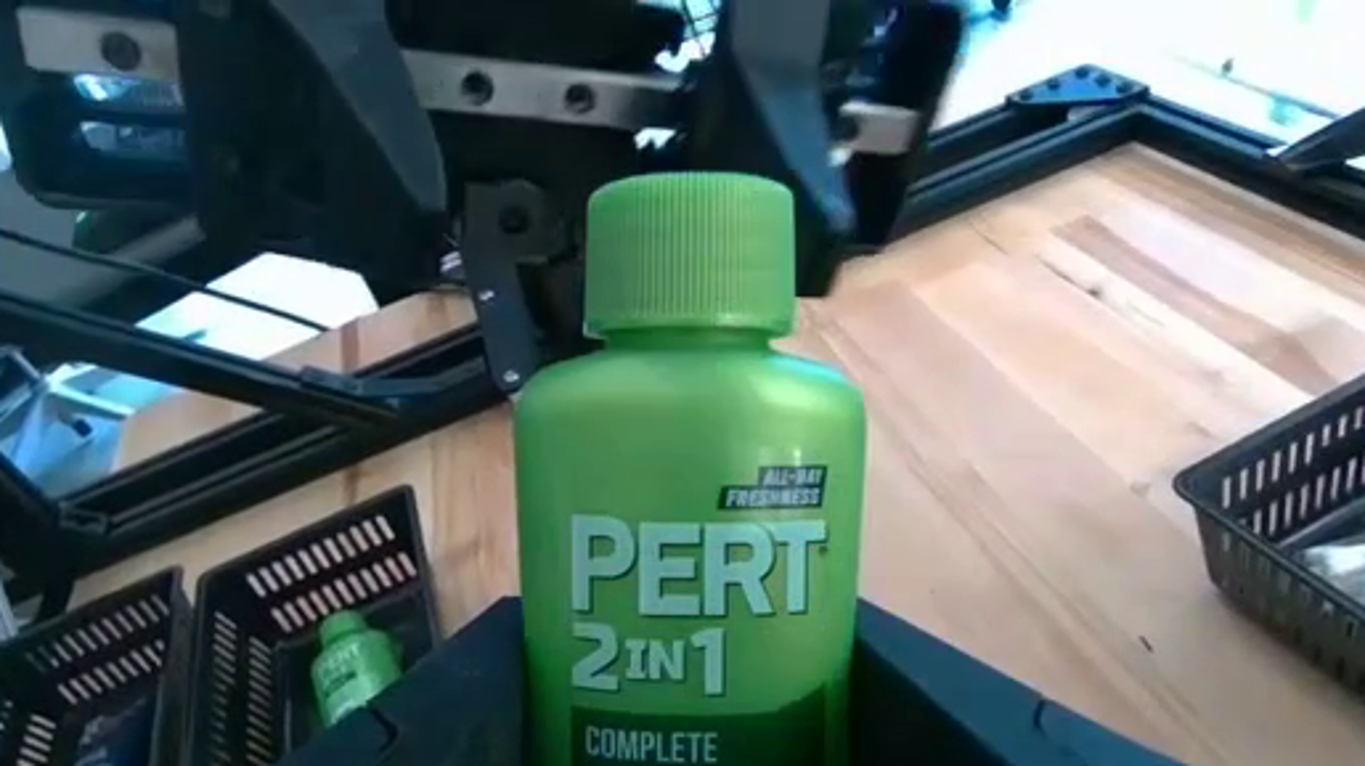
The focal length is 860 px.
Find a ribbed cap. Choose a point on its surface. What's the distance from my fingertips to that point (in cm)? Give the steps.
Where the fingertips would meet: pixel (688, 623), depth ≈ 10.9 cm
Ribbed cap: pixel (687, 253), depth ≈ 8.4 cm
Ahead = object depth - fingertip depth = 8.4 - 10.9 = -2.5 cm
Right of the fingertips ≈ -0.3 cm
Down from the fingertips ≈ -4.0 cm
Distance = sqrt(ahead^2 + right^2 + down^2) = sqrt((-2.5)^2 + (-0.3)^2 + (-4.0)^2) = 4.7 cm
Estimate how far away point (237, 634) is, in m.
0.406
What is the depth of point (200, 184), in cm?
14.9
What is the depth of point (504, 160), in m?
0.183
